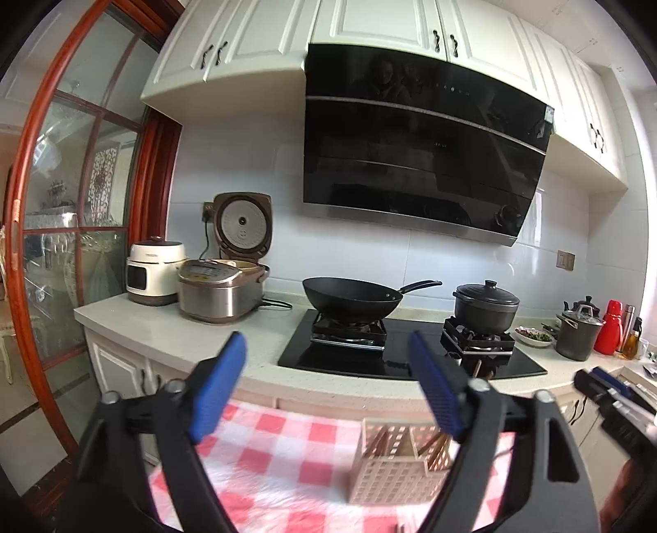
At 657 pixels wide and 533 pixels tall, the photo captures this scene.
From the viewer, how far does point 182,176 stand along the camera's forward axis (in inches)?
41.75

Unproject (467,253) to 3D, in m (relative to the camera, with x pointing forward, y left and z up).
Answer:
(0.995, -0.617, 0.072)

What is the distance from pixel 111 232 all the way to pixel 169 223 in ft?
1.08

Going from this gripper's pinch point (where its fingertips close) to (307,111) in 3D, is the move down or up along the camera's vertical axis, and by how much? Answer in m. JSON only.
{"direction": "up", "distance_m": 0.546}

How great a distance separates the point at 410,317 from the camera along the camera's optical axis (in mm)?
1002

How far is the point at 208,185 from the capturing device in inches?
41.49

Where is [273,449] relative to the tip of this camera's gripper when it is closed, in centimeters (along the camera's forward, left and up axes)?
(25.8, 10.3, -31.0)

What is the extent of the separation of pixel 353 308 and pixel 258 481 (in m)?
0.47

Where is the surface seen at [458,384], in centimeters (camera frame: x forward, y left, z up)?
(7.6, -4.8, -4.2)

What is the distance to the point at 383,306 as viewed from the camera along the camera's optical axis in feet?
2.13

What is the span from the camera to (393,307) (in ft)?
2.29

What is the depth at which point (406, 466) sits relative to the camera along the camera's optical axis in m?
0.25

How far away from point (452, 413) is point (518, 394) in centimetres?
63.1

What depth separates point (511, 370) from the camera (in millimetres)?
557

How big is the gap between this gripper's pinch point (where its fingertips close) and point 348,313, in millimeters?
560

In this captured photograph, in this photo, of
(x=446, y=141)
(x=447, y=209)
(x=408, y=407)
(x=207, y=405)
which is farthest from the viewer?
(x=447, y=209)

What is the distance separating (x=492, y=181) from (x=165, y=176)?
1.44 m

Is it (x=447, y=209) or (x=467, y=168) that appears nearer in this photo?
(x=467, y=168)

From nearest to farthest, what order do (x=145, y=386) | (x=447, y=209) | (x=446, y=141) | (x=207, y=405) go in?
1. (x=207, y=405)
2. (x=145, y=386)
3. (x=446, y=141)
4. (x=447, y=209)

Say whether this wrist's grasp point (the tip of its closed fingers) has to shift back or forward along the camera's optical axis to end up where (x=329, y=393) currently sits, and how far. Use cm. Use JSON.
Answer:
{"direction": "forward", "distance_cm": 34.3}

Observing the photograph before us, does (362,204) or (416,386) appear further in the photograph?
(362,204)

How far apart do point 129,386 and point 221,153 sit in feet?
3.40

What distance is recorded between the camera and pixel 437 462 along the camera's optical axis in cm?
28.5

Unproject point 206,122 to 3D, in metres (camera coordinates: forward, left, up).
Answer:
(1.006, 0.602, 0.735)

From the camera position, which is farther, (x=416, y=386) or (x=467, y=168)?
(x=467, y=168)

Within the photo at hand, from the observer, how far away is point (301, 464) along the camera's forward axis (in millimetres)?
361

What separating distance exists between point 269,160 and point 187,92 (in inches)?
19.02
